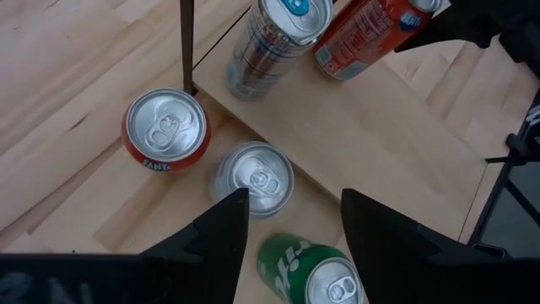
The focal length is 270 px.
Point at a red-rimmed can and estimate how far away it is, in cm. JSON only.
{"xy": [165, 126], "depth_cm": 19.7}
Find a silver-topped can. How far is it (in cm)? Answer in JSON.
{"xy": [256, 168], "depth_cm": 21.6}
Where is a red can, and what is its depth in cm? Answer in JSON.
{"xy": [374, 24], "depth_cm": 23.9}
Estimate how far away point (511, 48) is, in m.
0.202
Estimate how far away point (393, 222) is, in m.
0.075
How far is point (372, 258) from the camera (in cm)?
8.1
